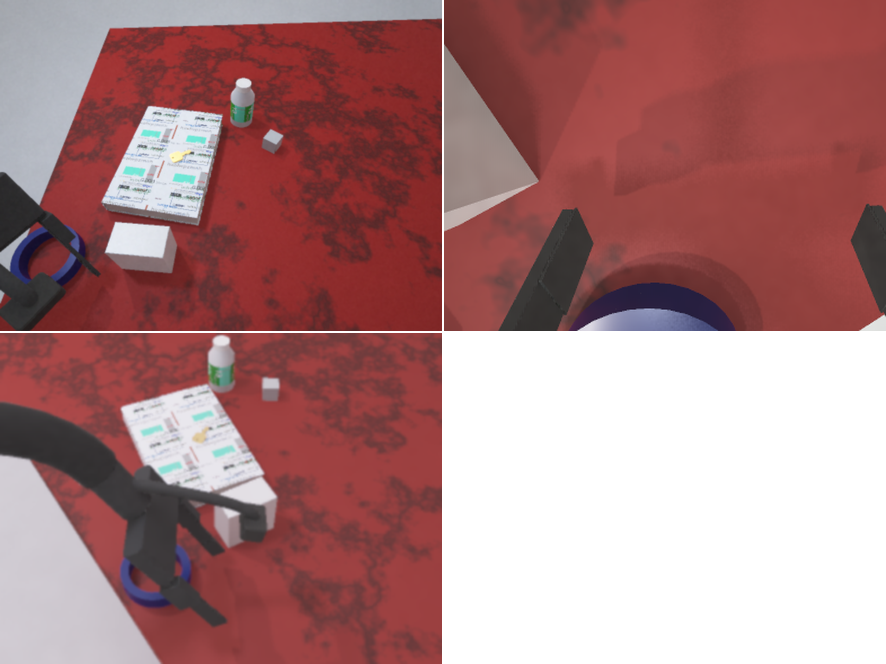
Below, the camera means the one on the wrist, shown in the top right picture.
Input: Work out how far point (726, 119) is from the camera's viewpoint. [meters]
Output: About 0.144 m
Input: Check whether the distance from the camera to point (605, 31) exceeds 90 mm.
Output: Yes
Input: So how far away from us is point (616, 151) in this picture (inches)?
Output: About 5.9 in
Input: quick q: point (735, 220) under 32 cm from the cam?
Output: Yes
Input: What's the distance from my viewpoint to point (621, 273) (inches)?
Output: About 6.2 in
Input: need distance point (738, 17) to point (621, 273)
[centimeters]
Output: About 13.4 cm
